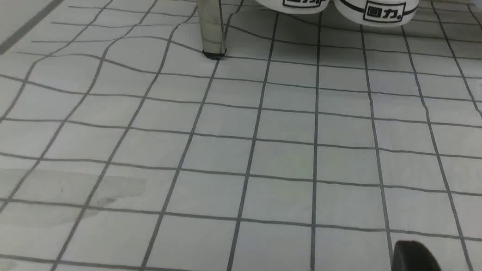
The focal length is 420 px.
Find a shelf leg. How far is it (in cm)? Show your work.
Pixel: (211, 26)
Edges: (200, 29), (223, 26)
Apparent size = √((223 − 200)² + (29 − 26)²) = 23 px
Physical size ≈ 2.2 cm
Distance from the camera = focal length × physical size ÷ apparent size = 420 × 2.2 ÷ 23 = 40.2 cm
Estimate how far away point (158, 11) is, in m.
0.466
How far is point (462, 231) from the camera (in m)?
0.275
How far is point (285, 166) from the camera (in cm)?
30.6
